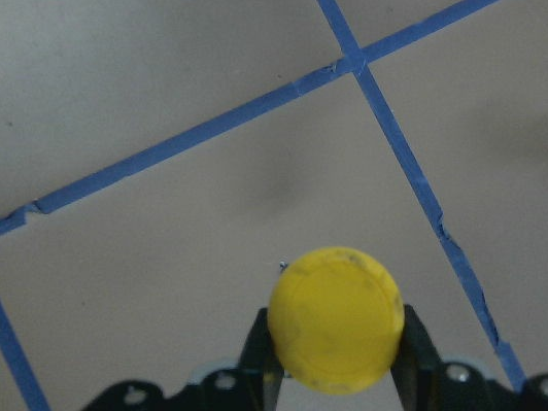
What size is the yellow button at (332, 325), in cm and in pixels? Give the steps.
Actual size ≈ 4.0 cm
Edges: (317, 389), (352, 249)
Size in pixels = √((352 - 317)² + (389 - 249)²) = 144 px
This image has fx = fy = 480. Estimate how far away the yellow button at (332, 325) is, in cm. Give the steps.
Distance from the camera = focal length × actual size / size in pixels = 480 × 4.0 / 144 = 13.3 cm
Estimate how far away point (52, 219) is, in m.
0.26
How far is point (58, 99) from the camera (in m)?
0.27
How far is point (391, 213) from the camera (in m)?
0.28
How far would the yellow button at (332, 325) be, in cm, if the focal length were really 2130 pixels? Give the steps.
Distance from the camera = focal length × actual size / size in pixels = 2130 × 4.0 / 144 = 59.2 cm
